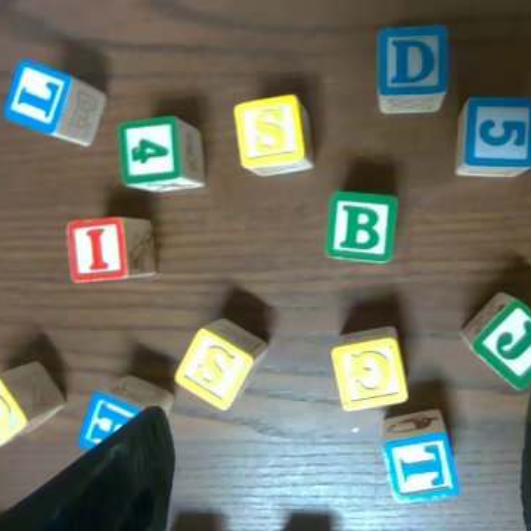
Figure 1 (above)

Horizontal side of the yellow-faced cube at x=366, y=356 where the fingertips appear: left
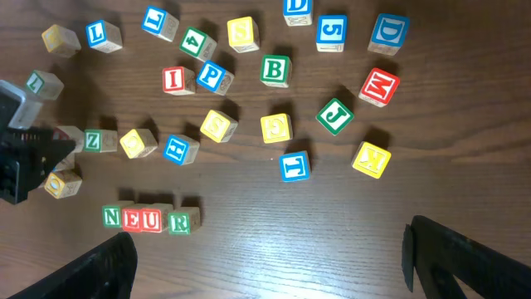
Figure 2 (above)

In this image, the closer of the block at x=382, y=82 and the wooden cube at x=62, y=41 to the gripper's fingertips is the block.
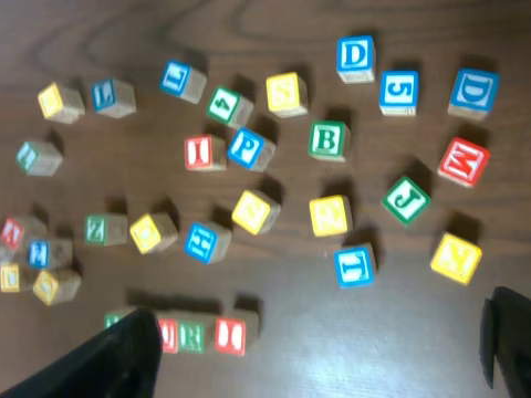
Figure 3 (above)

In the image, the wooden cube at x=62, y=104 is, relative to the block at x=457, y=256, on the left.
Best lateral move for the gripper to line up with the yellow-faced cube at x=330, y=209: right.
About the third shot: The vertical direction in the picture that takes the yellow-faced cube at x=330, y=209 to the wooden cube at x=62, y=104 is up.
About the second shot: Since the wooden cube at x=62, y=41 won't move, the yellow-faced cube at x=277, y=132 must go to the left in the image to meet it.
